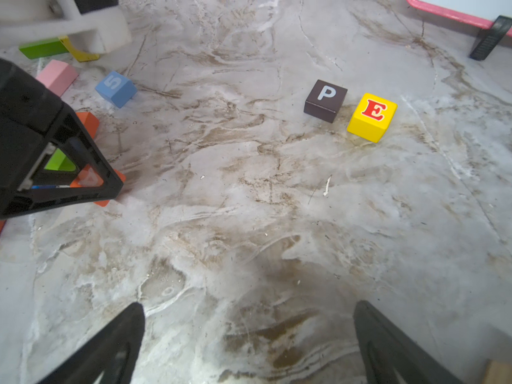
Centering the tool tip on the long green block located at (44, 48) calls for a sideways translation of twenty-seven centimetres left.
To line up with the yellow block located at (372, 116), the gripper must shift right.
Measured along the approach axis, the fingertips are short of the long green block located at (44, 48) by twenty-seven centimetres.
For the jaws to point directly at the long green block located at (44, 48), the camera frame direction is up.
